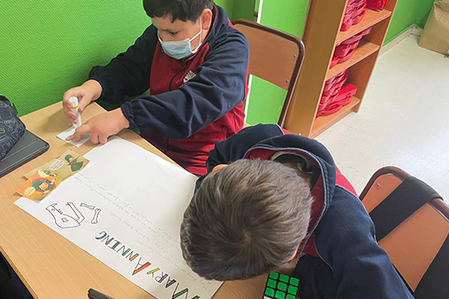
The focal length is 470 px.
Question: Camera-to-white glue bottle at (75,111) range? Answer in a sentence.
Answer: In this image, the depth of the white glue bottle at (75,111) is roughly 121.4 centimetres.

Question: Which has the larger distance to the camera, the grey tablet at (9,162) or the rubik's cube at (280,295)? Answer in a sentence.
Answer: Of the grey tablet at (9,162) and the rubik's cube at (280,295), the camera is farther from the grey tablet.

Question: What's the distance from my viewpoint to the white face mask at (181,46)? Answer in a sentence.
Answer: Along the camera's viewing axis, the white face mask at (181,46) is 125.6 centimetres out.

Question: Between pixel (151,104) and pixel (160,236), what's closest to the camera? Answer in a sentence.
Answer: Of pixel (151,104) and pixel (160,236), the camera is closer to pixel (160,236).

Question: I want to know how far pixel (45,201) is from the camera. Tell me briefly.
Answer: From the lens, pixel (45,201) is about 106.8 centimetres away.

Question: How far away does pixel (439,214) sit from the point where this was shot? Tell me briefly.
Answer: Measured from the camera, pixel (439,214) is 92.6 centimetres away.

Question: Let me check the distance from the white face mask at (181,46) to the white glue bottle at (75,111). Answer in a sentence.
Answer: The white glue bottle at (75,111) lies at a distance from the white face mask at (181,46) of about 32.7 centimetres.

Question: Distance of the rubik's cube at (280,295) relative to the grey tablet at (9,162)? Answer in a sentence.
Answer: The direct distance between the grey tablet at (9,162) and the rubik's cube at (280,295) works out to 70.1 centimetres.

